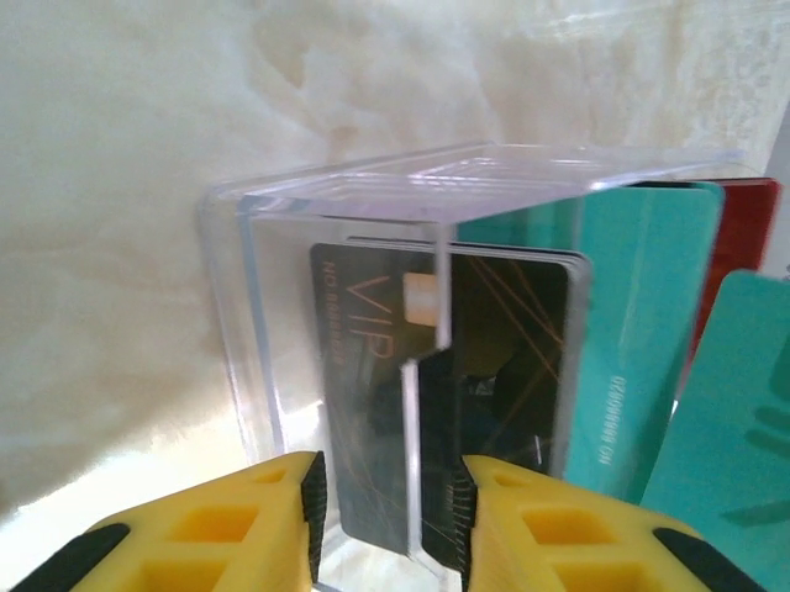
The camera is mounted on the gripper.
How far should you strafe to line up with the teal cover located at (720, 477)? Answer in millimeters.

About 74 mm to the right.

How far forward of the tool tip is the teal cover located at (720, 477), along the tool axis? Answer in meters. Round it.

Still 0.01 m.

